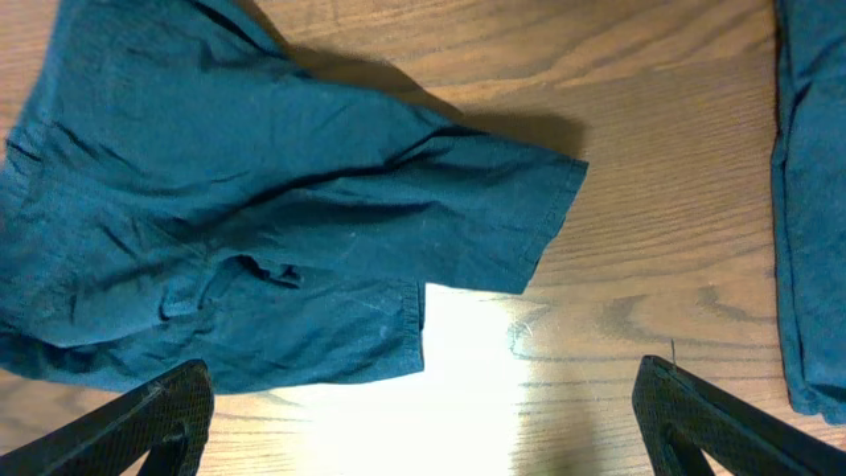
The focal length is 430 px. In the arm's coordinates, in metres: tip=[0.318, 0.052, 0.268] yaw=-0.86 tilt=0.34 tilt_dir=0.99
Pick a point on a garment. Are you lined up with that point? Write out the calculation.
Garment: pixel (242, 202)
Going straight down, the gripper lands at: (451, 251)
Gap right in the image ~ -0.181 m
Gap up in the image ~ 0.035 m
Image right, in the arm's axes = (cos(yaw), sin(yaw)) = (cos(-0.86), sin(-0.86)) = (0.652, -0.758)
Image up, in the arm's axes = (-sin(yaw), cos(yaw)) = (0.758, 0.652)
Move = gap right * image right + gap up * image up = -0.181 * (0.652, -0.758) + 0.035 * (0.758, 0.652) = (-0.091, 0.160) m
Goal = tip + move = (0.318, 0.052) + (-0.091, 0.160) = (0.227, 0.212) m
Distance to move = sqrt((-0.091)**2 + 0.160**2) = 0.184 m
Lined up (within 0.02 m)? 0.184 >= 0.02, so no
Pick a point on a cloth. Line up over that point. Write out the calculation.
Cloth: pixel (809, 156)
Going straight down, the gripper lands at: (451, 251)
Gap right in the image ~ 0.266 m
Gap up in the image ~ 0.073 m
Image right, in the arm's axes = (cos(yaw), sin(yaw)) = (cos(-0.86), sin(-0.86)) = (0.652, -0.758)
Image up, in the arm's axes = (-sin(yaw), cos(yaw)) = (0.758, 0.652)
Move = gap right * image right + gap up * image up = 0.266 * (0.652, -0.758) + 0.073 * (0.758, 0.652) = (0.229, -0.154) m
Goal = tip + move = (0.318, 0.052) + (0.229, -0.154) = (0.547, -0.102) m
Distance to move = sqrt(0.229**2 + (-0.154)**2) = 0.276 m
Lined up to begin with (within 0.02 m)? 0.276 >= 0.02, so no
